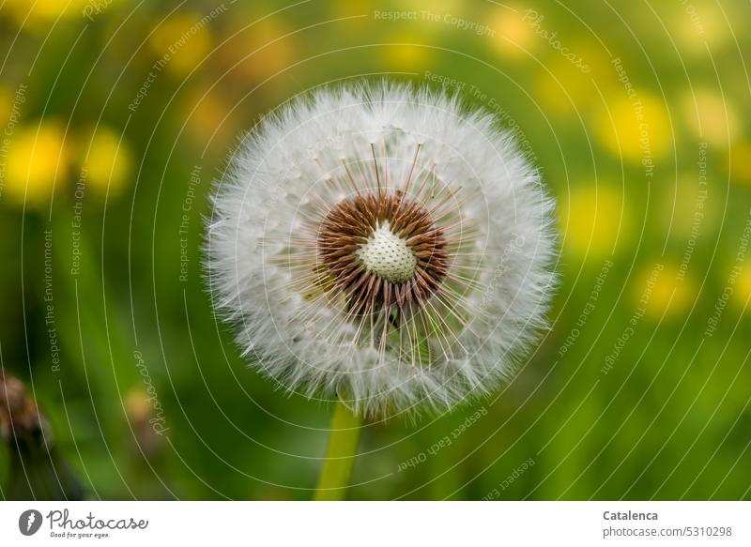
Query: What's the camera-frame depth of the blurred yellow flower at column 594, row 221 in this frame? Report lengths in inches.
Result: 20.1
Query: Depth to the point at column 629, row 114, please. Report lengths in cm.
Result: 51.3
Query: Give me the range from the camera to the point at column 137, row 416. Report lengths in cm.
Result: 49.0
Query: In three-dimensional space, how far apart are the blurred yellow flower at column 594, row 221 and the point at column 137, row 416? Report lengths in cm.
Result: 20.1
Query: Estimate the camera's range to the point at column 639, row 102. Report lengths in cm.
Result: 51.4
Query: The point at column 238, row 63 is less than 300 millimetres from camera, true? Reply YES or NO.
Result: NO.
